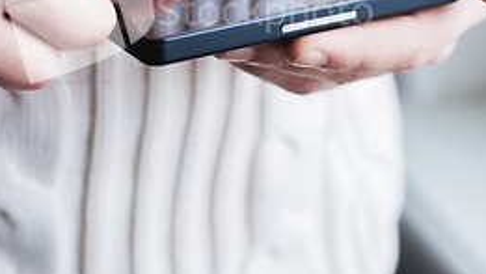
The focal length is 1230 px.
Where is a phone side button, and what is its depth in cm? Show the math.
Pixel: (319, 21)
Edges: (282, 30), (356, 13)
Size in the image = √((356 - 282)² + (30 - 13)²) = 76 px
True size ≈ 2.5 cm
Distance from the camera = focal length · true size / size in the image = 1230 · 2.5 / 76 = 40.5 cm
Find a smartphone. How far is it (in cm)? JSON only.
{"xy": [285, 2], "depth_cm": 42.8}
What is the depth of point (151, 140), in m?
0.482
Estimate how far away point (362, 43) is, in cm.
41.9
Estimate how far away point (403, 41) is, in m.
0.429
